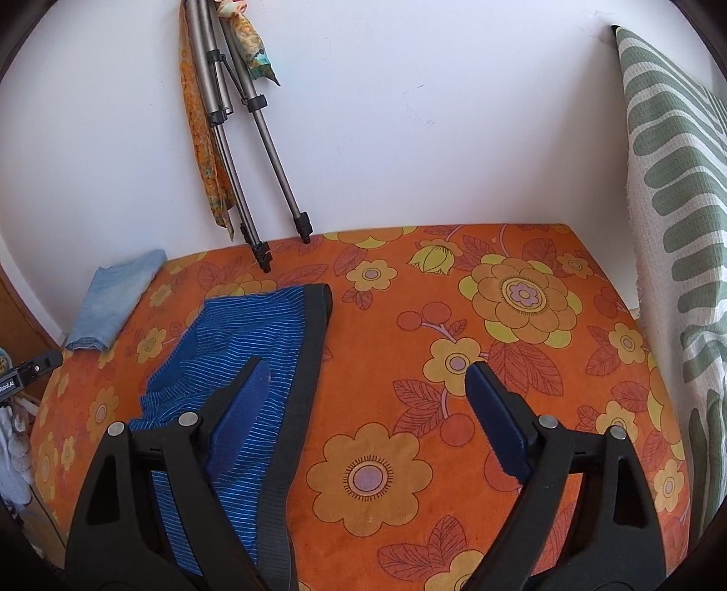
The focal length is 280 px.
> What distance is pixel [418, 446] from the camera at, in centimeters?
21.5 centimeters
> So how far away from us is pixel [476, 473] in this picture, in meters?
0.185 meters
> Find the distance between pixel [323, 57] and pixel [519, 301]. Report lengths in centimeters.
41.7 centimeters
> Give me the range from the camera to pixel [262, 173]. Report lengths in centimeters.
40.9 centimeters
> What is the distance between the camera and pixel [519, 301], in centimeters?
31.7 centimeters
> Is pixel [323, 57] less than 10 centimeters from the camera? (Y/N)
N
